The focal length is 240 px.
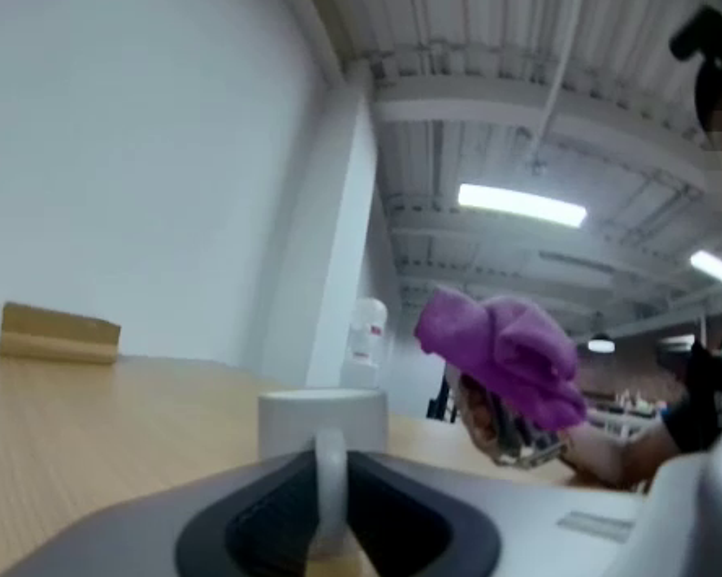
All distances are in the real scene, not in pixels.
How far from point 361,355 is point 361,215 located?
2.858ft

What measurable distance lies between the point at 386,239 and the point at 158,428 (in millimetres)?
3196

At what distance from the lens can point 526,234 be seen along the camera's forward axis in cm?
284.4

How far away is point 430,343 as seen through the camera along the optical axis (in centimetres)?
17.9

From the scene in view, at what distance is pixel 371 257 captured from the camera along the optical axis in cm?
288.4

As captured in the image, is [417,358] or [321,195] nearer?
[321,195]

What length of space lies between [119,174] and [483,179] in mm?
2801

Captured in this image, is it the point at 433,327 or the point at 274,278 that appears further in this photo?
the point at 274,278

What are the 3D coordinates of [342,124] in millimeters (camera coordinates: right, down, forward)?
(-74, -895, 1248)

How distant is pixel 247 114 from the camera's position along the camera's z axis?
30.53 inches

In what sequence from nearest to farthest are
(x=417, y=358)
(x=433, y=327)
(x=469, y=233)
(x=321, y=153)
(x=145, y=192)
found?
(x=433, y=327)
(x=145, y=192)
(x=321, y=153)
(x=469, y=233)
(x=417, y=358)

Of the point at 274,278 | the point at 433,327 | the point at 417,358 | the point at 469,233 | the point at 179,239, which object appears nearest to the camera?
the point at 433,327

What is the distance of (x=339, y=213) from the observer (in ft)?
3.572

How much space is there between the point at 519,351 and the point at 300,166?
1255 millimetres

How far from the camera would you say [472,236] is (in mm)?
2982

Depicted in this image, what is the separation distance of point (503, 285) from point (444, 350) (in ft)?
14.955

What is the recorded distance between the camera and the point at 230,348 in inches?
30.59

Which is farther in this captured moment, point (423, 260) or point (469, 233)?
point (423, 260)

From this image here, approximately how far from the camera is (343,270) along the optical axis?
47.65 inches

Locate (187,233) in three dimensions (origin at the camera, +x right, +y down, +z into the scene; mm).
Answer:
(-484, -178, 598)

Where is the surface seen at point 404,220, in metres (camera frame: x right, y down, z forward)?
(0.554, -0.873, 3.182)

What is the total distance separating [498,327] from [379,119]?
6.305 ft

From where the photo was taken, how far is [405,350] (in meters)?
4.228
